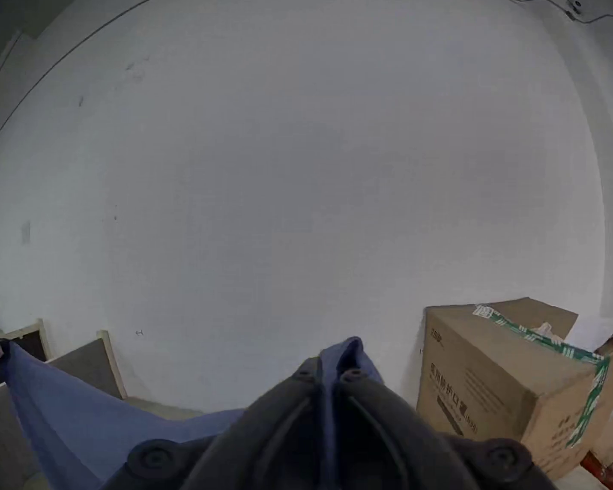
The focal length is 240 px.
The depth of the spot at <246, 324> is 89cm.
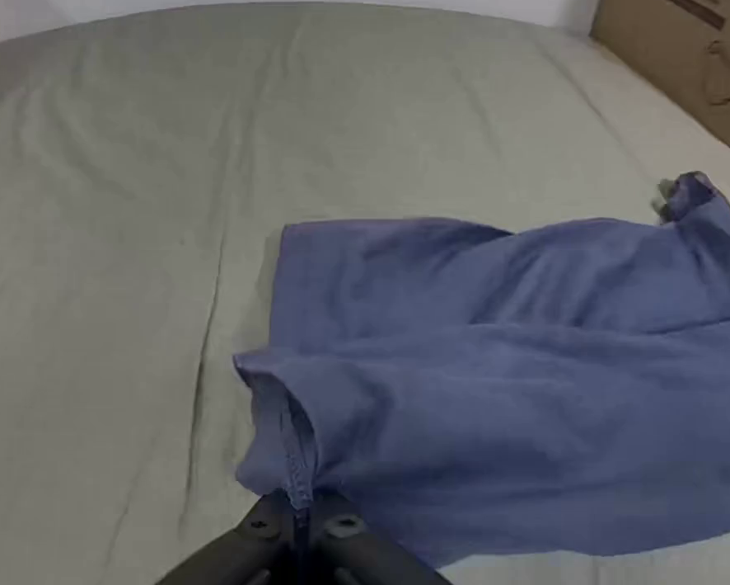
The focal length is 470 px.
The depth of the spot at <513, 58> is 77cm.
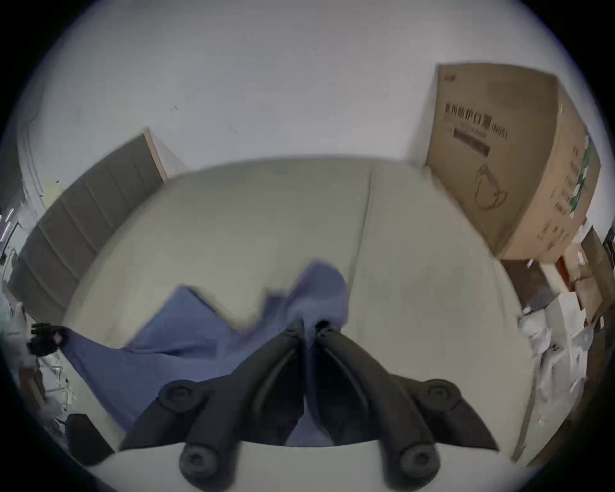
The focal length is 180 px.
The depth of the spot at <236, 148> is 77cm.
